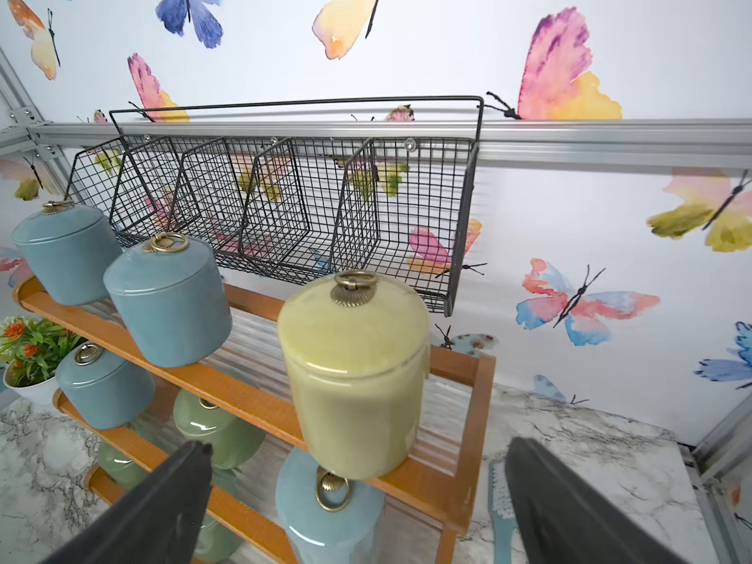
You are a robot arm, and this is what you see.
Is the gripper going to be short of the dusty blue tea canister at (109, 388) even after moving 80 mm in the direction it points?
yes
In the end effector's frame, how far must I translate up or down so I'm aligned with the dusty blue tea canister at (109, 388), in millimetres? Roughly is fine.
down by 163 mm
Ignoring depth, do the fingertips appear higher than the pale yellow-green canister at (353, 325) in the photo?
no
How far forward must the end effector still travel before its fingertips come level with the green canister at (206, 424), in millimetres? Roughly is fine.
approximately 138 mm
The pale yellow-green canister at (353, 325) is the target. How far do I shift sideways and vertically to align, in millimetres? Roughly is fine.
right by 0 mm, then up by 4 mm
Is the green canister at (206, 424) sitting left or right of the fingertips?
left
